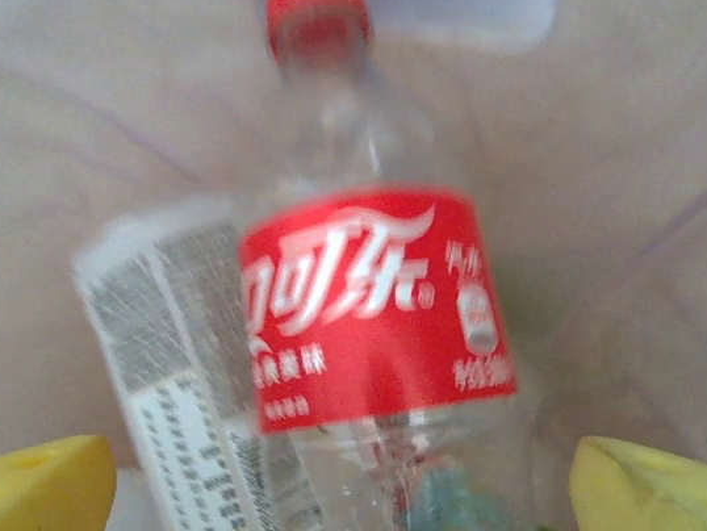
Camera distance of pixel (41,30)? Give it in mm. ~138 mm
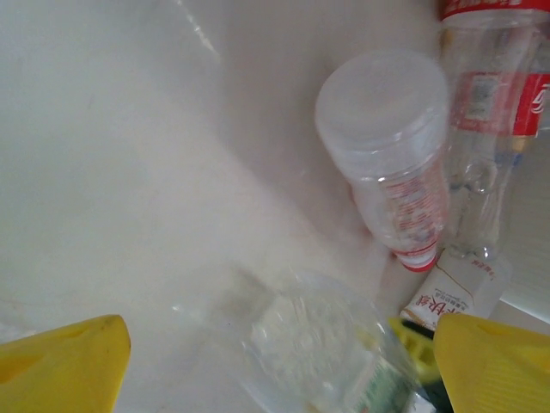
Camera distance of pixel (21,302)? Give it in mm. ~109 mm
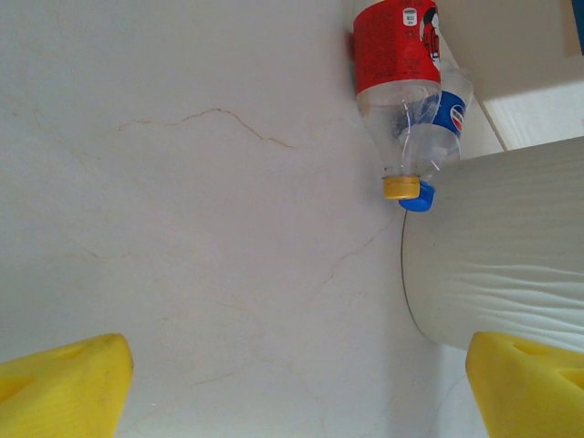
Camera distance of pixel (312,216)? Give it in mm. ~274 mm
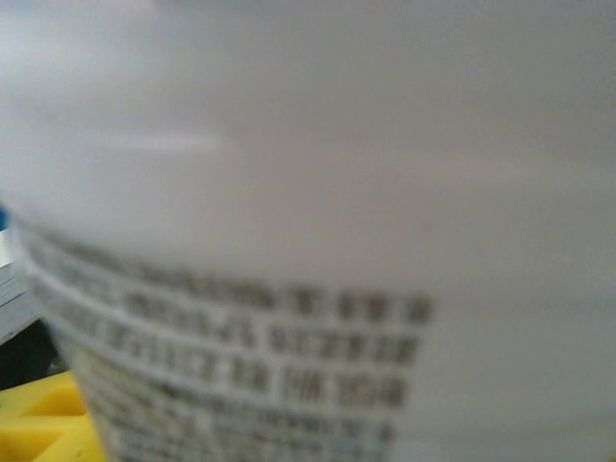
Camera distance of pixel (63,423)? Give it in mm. ~60 mm
